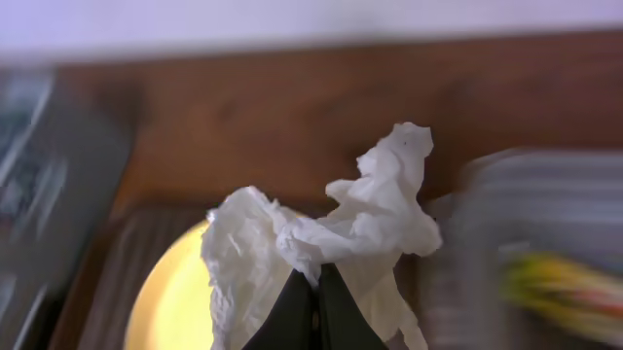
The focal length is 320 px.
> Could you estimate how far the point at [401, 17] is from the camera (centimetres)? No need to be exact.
35 centimetres
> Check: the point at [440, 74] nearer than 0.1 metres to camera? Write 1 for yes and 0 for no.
0
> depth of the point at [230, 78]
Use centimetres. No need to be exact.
35 centimetres
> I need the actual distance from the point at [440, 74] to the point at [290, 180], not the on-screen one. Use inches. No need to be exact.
7 inches
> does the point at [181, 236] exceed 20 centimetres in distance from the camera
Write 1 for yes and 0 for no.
1
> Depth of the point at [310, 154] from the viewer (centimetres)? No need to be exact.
30 centimetres
